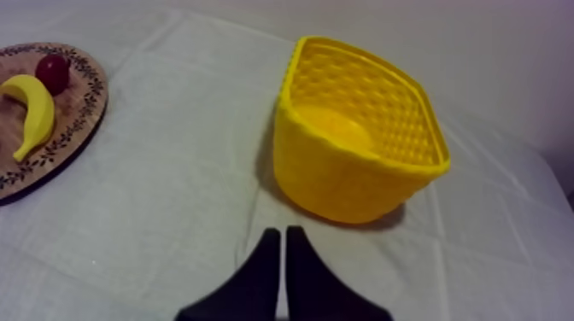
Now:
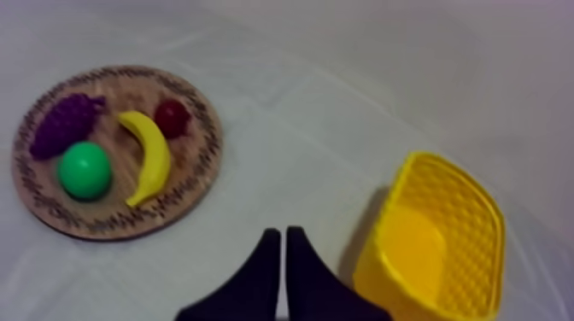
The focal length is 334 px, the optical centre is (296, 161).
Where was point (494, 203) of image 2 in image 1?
[405, 75]
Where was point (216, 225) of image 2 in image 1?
[111, 159]
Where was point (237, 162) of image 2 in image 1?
[125, 99]
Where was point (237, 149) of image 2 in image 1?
[123, 89]
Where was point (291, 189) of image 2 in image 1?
[186, 112]
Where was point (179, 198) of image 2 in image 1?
[68, 140]
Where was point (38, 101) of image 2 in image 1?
out of view
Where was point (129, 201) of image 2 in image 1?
[15, 154]
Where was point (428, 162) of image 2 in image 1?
[322, 48]
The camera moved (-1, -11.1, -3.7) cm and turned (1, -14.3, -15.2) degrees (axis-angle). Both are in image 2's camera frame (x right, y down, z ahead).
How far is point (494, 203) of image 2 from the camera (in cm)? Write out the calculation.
In image 1: (405, 75)
Lens distortion: too large to triangulate
Depth ≈ 40.0 cm
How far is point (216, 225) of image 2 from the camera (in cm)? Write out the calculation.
In image 1: (111, 159)
Lens distortion: too large to triangulate
Depth ≈ 37.9 cm
